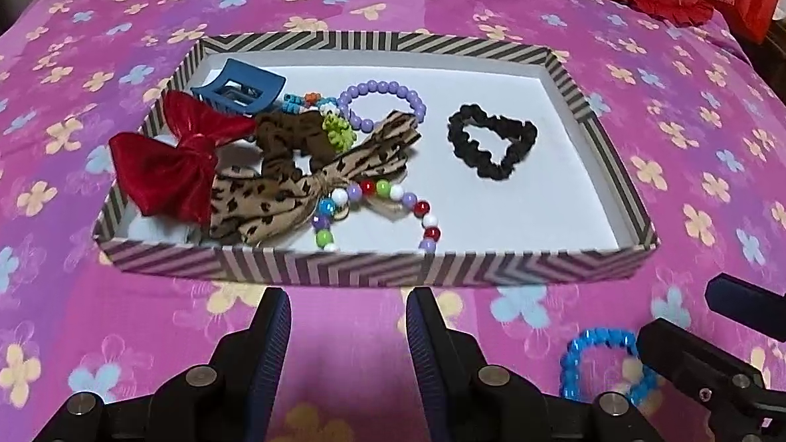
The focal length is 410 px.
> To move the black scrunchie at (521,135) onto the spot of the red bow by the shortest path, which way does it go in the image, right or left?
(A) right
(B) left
(B)
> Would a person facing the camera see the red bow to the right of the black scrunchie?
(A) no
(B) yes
(B)
